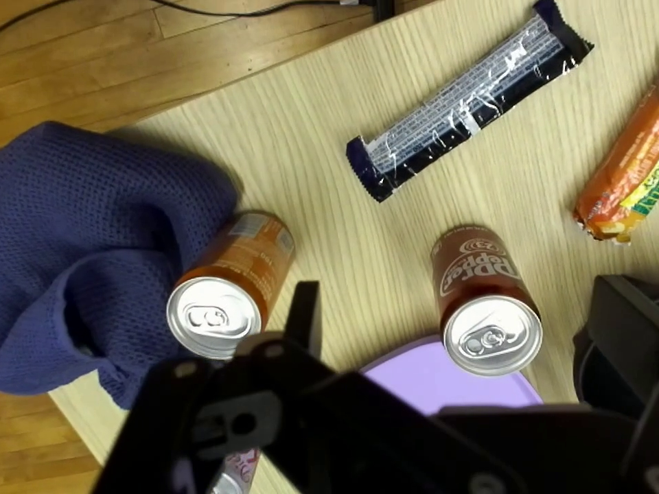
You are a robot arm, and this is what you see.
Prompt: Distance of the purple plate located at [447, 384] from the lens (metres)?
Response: 0.403m.

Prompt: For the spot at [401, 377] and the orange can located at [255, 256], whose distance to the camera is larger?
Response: The spot at [401, 377].

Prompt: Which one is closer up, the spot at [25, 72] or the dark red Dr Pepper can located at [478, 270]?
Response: The dark red Dr Pepper can located at [478, 270].

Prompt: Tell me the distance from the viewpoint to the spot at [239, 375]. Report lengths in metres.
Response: 0.116m.

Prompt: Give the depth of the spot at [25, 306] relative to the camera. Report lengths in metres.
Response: 0.397m.

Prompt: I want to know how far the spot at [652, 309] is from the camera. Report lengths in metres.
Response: 0.129m.

